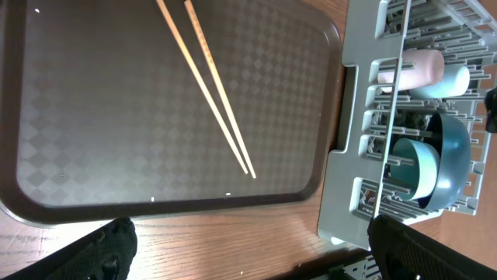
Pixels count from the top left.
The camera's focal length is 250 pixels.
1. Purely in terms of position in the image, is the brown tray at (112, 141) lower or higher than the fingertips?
higher
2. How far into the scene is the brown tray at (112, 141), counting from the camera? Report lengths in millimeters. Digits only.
265
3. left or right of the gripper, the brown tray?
left
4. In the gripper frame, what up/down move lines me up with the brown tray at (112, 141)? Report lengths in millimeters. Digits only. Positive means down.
45
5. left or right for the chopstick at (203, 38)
left
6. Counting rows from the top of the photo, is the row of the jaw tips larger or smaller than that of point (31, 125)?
larger
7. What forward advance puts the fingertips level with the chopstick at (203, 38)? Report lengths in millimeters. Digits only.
255
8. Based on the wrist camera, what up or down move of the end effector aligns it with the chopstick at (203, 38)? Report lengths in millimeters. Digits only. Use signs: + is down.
-49
